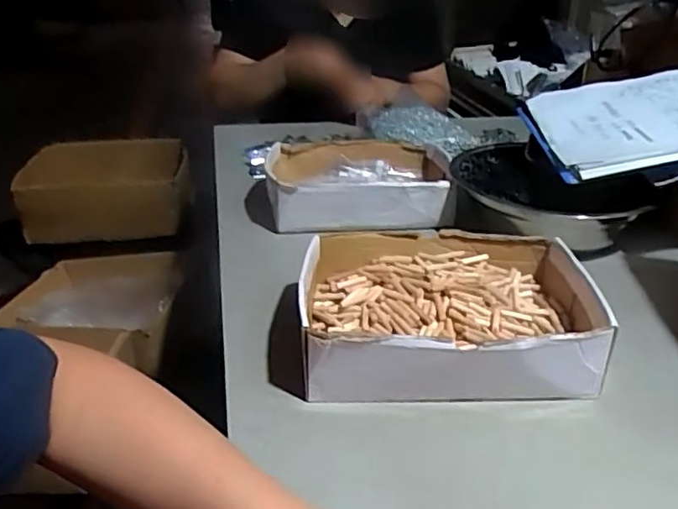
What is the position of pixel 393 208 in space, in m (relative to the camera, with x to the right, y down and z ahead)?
(0.068, -0.056, 0.758)

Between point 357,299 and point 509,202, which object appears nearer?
point 357,299

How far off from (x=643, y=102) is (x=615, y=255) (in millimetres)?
197

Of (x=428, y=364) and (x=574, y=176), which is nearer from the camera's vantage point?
(x=428, y=364)

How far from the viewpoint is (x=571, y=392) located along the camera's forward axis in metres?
0.48

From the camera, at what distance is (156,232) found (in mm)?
1367

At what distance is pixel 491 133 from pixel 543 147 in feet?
1.15

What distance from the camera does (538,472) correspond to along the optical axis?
0.42 meters

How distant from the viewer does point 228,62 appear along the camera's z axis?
1.42 m

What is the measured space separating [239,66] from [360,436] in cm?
110.7

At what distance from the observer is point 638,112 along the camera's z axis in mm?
718

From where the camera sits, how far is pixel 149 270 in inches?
50.24

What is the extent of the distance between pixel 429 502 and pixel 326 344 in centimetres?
12.9

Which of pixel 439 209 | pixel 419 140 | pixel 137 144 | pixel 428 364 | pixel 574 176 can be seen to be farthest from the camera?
pixel 137 144

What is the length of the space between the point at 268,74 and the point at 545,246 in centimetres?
95.6

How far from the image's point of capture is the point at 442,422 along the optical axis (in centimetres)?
46.5

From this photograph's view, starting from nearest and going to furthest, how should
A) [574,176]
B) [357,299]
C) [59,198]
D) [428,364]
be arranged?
[428,364], [357,299], [574,176], [59,198]

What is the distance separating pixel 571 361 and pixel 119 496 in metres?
0.32

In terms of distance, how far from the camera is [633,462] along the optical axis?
42.7 centimetres

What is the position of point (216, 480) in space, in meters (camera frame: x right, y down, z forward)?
(-0.067, 0.123, 0.341)

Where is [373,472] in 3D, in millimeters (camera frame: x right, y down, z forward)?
(24, 151, 428)

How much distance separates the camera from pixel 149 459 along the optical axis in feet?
1.16

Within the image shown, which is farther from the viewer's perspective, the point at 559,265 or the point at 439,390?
the point at 559,265
